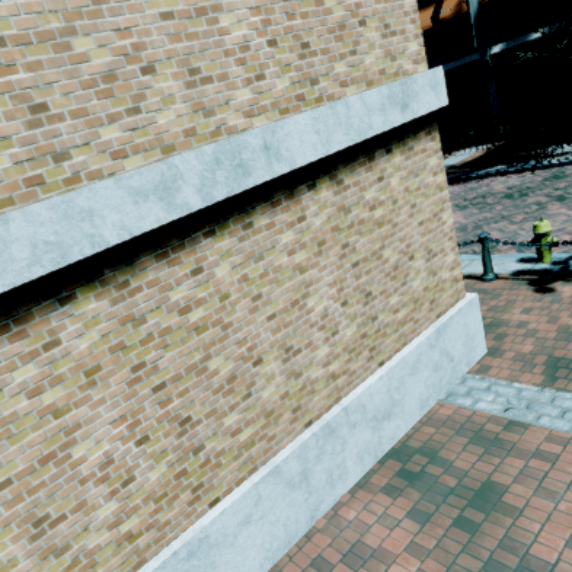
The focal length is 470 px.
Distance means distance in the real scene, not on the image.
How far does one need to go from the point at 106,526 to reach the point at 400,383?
3.29 meters

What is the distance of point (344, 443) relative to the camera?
4.55 meters

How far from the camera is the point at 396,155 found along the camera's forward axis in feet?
16.5

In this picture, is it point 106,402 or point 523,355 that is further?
point 523,355

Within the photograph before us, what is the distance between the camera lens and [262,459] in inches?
158

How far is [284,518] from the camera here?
4069mm

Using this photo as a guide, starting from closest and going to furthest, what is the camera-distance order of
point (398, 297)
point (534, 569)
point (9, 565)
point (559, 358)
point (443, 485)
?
point (9, 565), point (534, 569), point (443, 485), point (398, 297), point (559, 358)

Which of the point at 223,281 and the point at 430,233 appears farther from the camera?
the point at 430,233

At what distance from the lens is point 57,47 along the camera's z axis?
2916mm

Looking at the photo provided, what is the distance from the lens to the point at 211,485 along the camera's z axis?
3.68m

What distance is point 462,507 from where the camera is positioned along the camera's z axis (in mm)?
4041

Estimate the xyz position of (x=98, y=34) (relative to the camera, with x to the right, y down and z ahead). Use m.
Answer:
(-1.19, -1.56, 3.07)

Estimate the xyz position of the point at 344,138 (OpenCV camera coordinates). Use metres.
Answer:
(0.51, -1.29, 4.38)

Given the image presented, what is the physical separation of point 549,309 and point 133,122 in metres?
6.22

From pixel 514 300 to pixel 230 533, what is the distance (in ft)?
19.1

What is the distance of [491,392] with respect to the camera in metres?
5.43

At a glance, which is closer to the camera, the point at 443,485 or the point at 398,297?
the point at 443,485

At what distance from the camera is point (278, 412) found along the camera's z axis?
162 inches

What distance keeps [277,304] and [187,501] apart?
5.86 feet

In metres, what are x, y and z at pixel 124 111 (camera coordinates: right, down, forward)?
(-1.07, -1.13, 3.18)

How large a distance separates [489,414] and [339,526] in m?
2.13

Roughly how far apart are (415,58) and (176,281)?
3571 millimetres

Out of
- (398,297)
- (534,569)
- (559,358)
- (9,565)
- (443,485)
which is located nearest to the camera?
(9,565)
